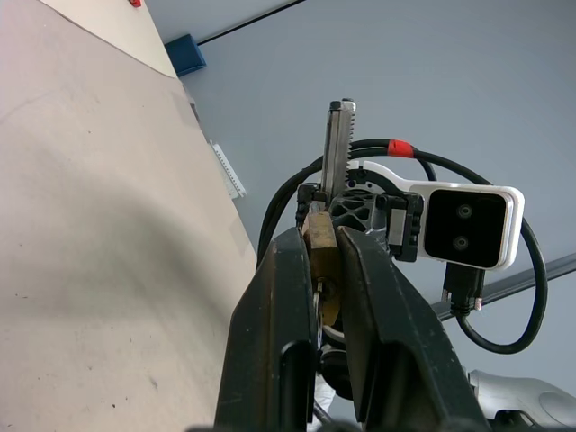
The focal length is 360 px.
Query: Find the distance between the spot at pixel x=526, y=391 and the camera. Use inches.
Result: about 12 in
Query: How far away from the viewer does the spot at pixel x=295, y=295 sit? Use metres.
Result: about 0.07 m
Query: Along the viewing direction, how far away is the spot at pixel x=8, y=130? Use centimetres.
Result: about 18 cm
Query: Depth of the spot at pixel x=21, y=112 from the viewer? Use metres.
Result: about 0.20 m
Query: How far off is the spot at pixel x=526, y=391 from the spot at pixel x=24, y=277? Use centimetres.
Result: about 39 cm
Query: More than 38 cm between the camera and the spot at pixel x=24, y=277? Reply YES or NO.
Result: NO
